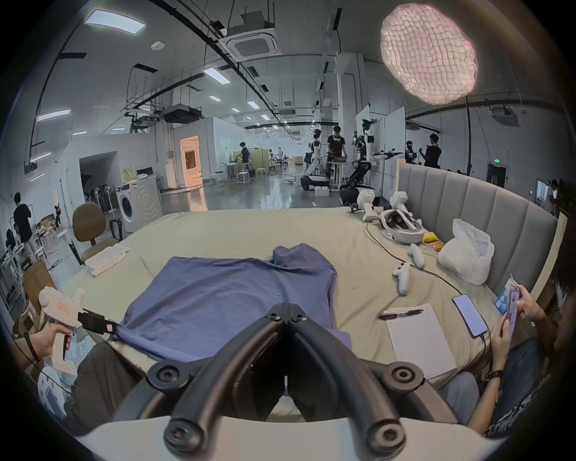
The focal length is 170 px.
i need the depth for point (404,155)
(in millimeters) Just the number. 2083
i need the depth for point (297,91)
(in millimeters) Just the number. 5963
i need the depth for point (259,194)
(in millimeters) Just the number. 4083
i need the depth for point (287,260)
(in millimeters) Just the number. 571
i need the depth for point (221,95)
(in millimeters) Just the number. 5432
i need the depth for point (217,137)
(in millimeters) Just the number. 5939
